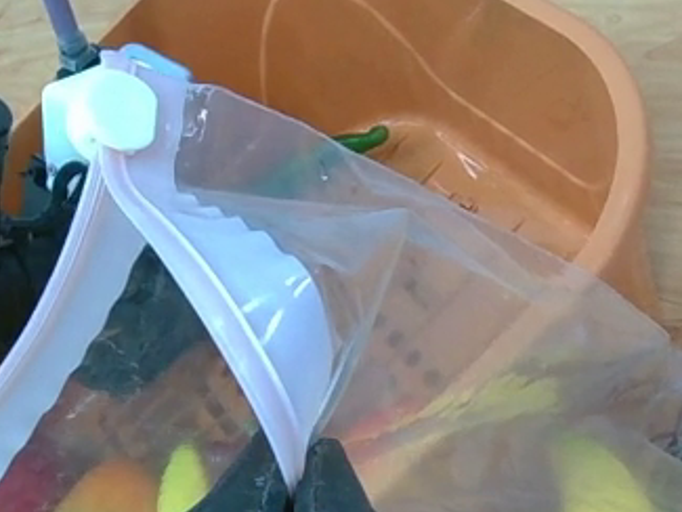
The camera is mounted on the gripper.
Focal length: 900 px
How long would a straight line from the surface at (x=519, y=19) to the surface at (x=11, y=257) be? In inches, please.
Somewhere around 8.3 inches.
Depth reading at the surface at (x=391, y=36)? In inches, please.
The camera is 17.8 inches from the surface at (x=391, y=36).
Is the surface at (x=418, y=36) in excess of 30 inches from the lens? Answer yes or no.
no
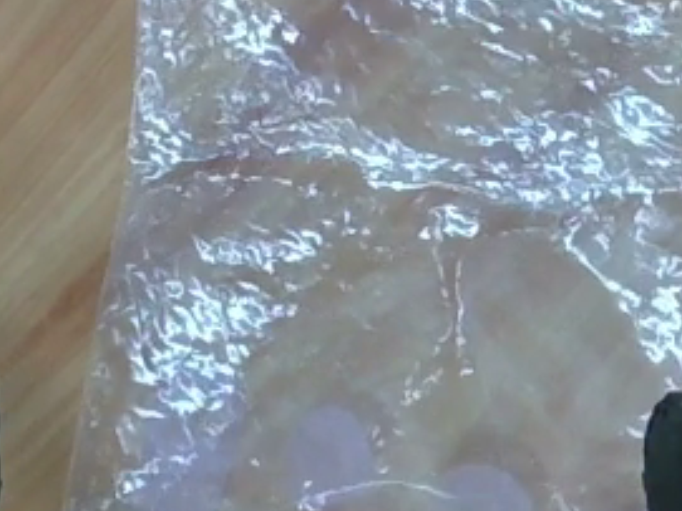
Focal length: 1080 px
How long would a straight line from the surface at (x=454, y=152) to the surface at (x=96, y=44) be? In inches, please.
Somewhere around 3.8 inches.
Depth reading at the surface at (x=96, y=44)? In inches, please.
The camera is 11.0 inches from the surface at (x=96, y=44).
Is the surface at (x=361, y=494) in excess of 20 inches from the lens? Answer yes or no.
no
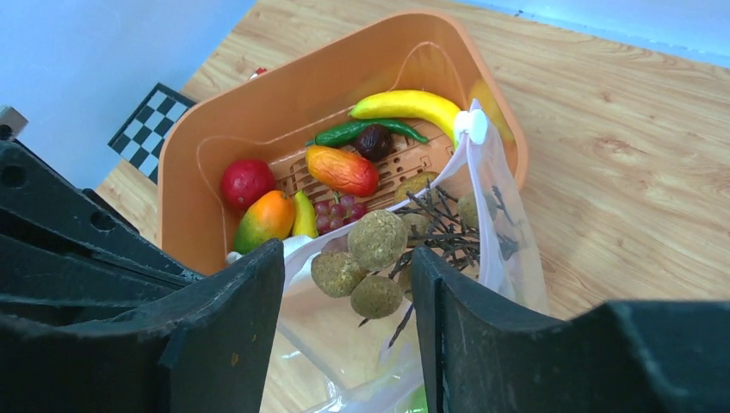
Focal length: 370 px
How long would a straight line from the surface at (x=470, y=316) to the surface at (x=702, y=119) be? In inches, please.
Somewhere around 21.0 inches.
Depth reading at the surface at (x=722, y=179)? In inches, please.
The camera is 15.8 inches from the surface at (x=722, y=179).
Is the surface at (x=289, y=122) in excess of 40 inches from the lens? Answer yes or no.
no
